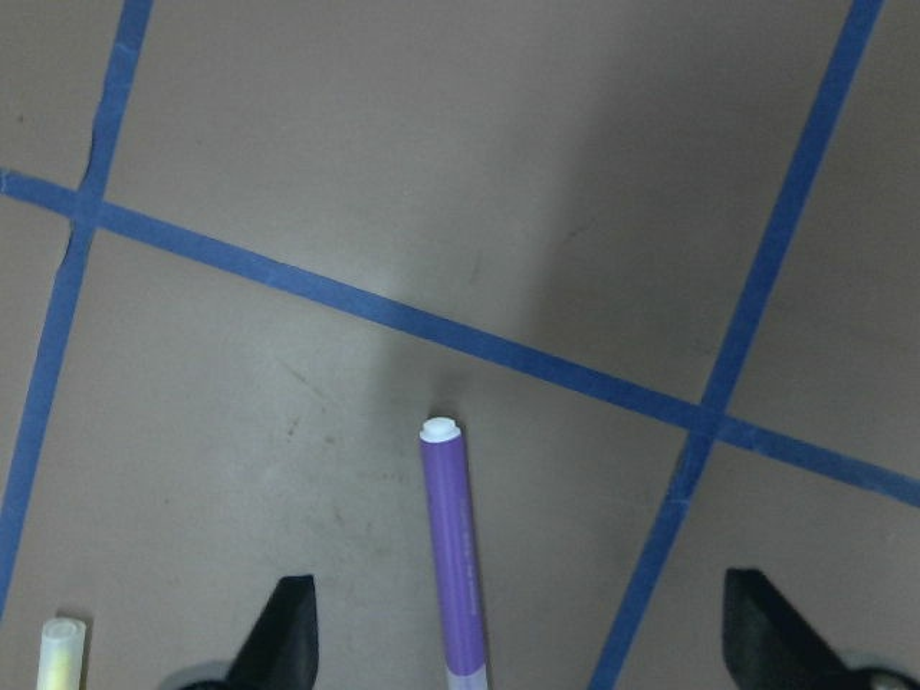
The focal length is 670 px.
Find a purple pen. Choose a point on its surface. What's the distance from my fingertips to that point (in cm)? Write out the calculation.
Where the fingertips would meet: at (515, 586), depth ≈ 16.0 cm
Purple pen: at (442, 439), depth ≈ 24.1 cm
Forward = object depth − fingertip depth = 24.1 − 16.0 = 8.1 cm
Right of the fingertips ≈ -2.0 cm
Down from the fingertips ≈ -2.4 cm
Straight-line distance = √(forward² + right² + down²) = √(8.1² + (-2.0)² + (-2.4)²) = 8.7 cm
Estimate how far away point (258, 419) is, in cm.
25.4
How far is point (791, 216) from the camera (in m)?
0.237
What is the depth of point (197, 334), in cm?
25.0
